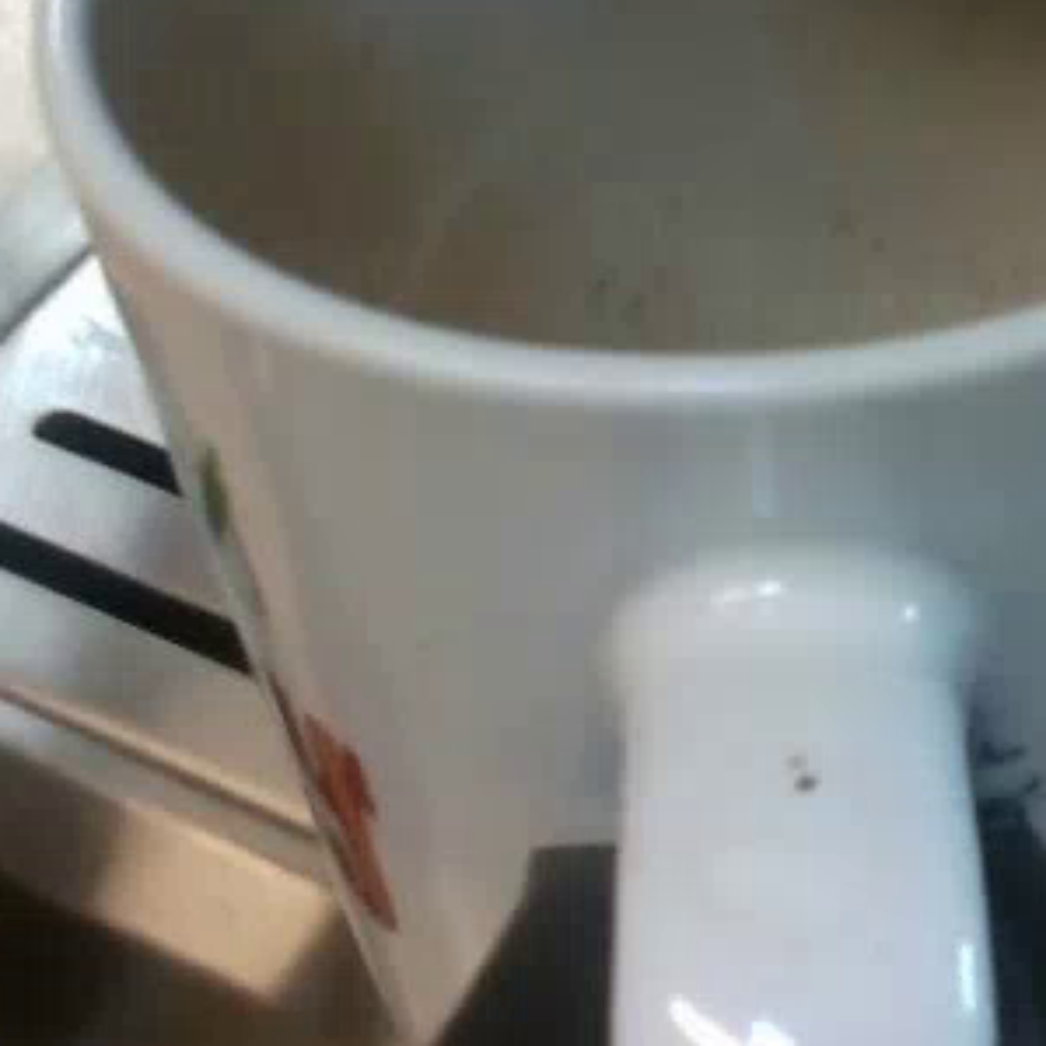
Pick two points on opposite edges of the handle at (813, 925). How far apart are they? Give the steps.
Physical span ≈ 1.6 cm
Edges: (613, 925), (988, 925)
Apparent span = 988 - 613 = 375 px
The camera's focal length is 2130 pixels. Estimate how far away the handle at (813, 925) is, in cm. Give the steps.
Distance from the camera = focal length * physical span / apparent span = 2130 * 1.6 / 375 = 9.1 cm
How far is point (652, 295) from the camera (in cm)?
17.5
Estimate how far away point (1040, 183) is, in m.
0.167
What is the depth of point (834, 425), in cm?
10.0
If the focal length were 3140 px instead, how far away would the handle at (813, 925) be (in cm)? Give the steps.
Distance from the camera = focal length * physical span / apparent span = 3140 * 1.6 / 375 = 13.4 cm
